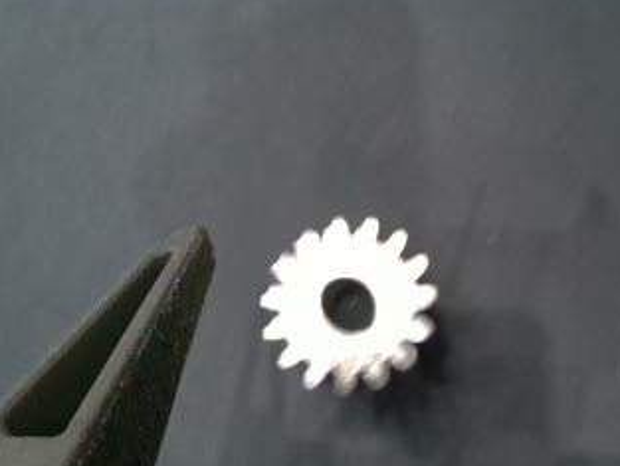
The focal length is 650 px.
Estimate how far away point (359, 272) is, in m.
0.162
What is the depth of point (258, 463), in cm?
18.1
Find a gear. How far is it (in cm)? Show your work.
Pixel: (343, 262)
Edges: (260, 300), (424, 310)
Size in the image = sqrt((424 - 260)**2 + (310 - 300)**2) = 164 px
True size ~ 4.2 cm
Distance = focal length * true size / size in the image = 650 * 4.2 / 164 = 16.6 cm
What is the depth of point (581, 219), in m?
0.185
